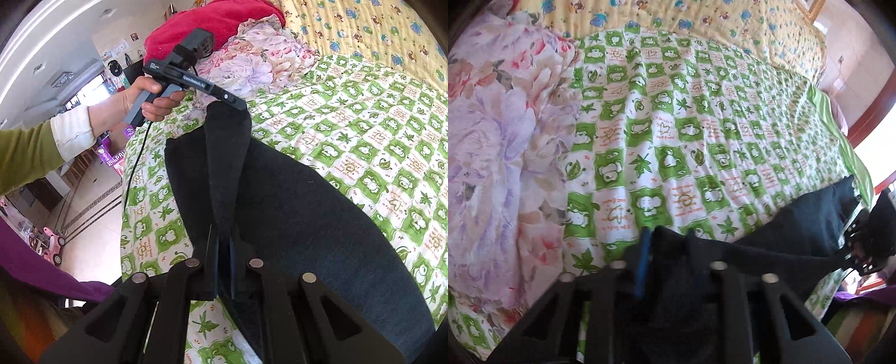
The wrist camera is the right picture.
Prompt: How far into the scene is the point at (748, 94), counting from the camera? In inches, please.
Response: approximately 12.8 in

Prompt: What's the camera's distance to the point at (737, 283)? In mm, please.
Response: approximately 62 mm

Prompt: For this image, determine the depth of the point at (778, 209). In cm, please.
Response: approximately 23.5 cm

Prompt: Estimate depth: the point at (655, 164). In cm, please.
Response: approximately 20.3 cm

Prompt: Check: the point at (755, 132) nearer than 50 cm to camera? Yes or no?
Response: yes

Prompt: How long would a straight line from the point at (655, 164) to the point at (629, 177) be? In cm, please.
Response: approximately 3.7 cm

